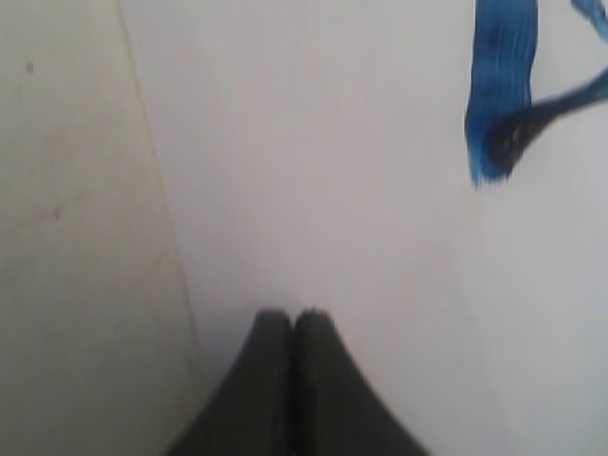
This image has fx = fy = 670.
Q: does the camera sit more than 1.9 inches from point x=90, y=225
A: Yes.
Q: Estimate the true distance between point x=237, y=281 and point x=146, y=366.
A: 1.0 inches.
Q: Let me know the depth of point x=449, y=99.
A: 7.3 inches.
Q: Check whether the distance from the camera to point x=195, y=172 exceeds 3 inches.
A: Yes.
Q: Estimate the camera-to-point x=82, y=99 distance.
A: 4.7 inches.
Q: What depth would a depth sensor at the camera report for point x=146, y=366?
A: 4.6 inches.
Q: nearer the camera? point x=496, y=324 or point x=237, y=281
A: Point x=237, y=281.
